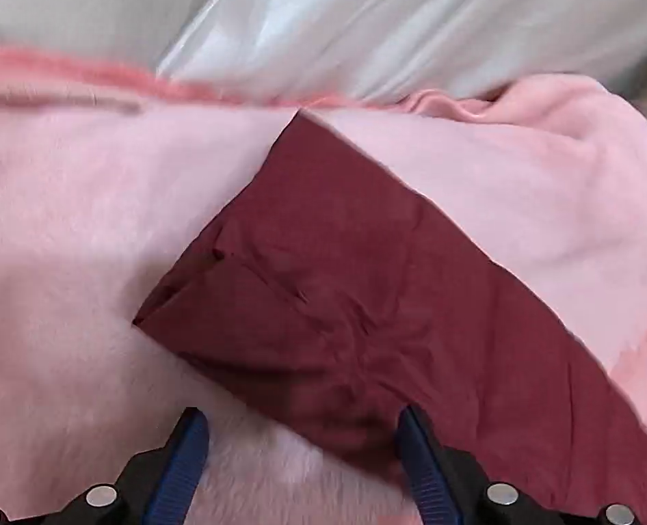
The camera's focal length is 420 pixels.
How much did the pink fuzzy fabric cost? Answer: Can't tell from the photo.
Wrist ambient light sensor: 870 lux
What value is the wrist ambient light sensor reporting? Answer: The wrist ambient light sensor reads 870 lux.
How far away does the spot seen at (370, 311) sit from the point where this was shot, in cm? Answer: about 13.7 centimeters
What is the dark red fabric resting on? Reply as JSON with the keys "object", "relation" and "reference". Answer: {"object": "dark red fabric", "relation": "on", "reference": "pink fuzzy blanket"}
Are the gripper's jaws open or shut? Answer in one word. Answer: Open
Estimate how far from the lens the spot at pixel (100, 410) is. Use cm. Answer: about 9.2 centimeters
